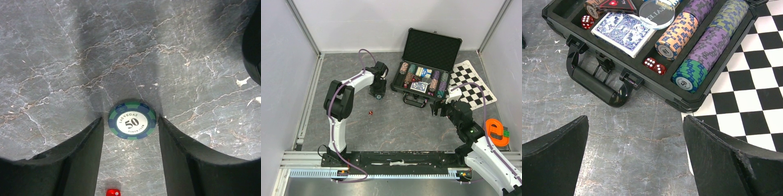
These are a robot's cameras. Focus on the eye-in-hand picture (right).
**Forward distance along the gripper's axis, fingertips to the case handle at column 600, row 83? Tell me briefly.**
About 12.5 centimeters along the axis.

**Estimate how far the case handle at column 600, row 83 sits to the left or right of the gripper tips. Tell me briefly.**
About 6.1 centimeters to the left, I think.

